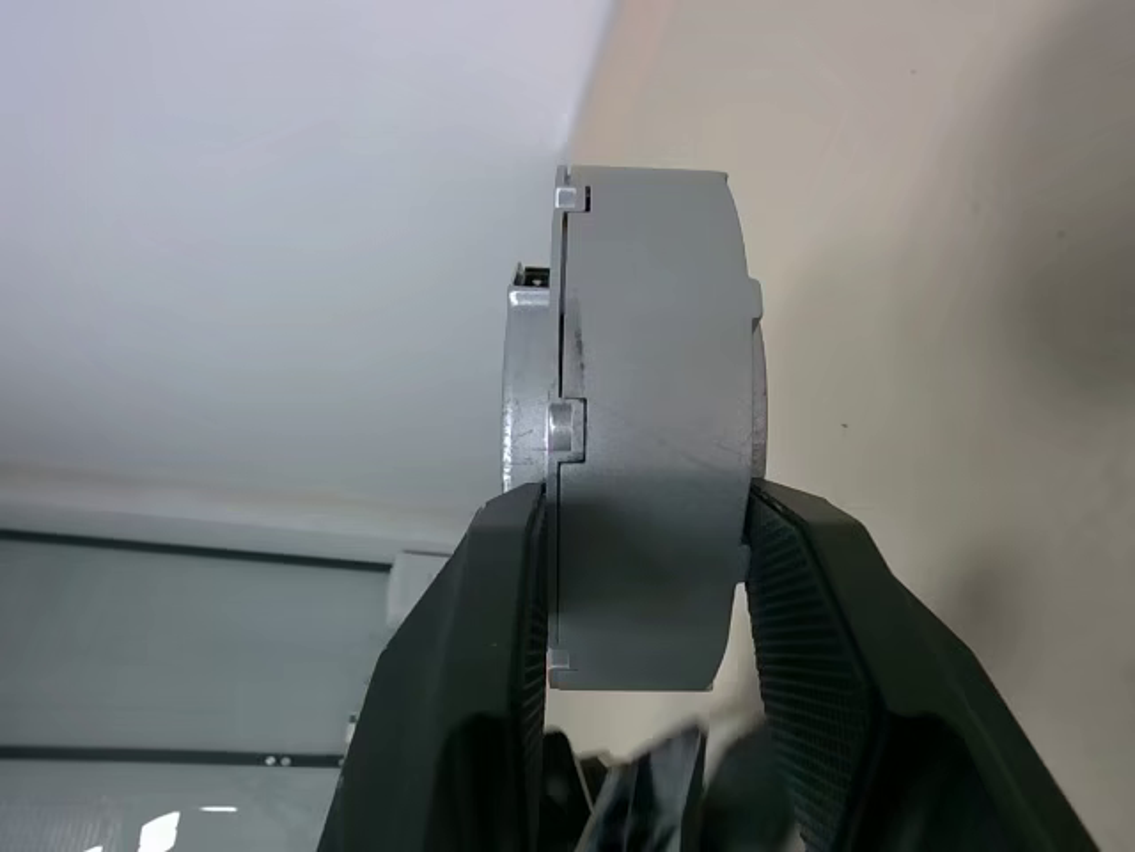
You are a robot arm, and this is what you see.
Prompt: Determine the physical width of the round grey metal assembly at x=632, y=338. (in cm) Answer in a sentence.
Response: The round grey metal assembly at x=632, y=338 is roughly 3.6 centimetres across.

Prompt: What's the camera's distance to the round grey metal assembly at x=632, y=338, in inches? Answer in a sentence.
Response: The distance from the camera to the round grey metal assembly at x=632, y=338 is 3.7 inches.

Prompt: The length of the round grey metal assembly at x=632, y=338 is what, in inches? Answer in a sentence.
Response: The true length of the round grey metal assembly at x=632, y=338, not its pixel size, is 3.1 inches.

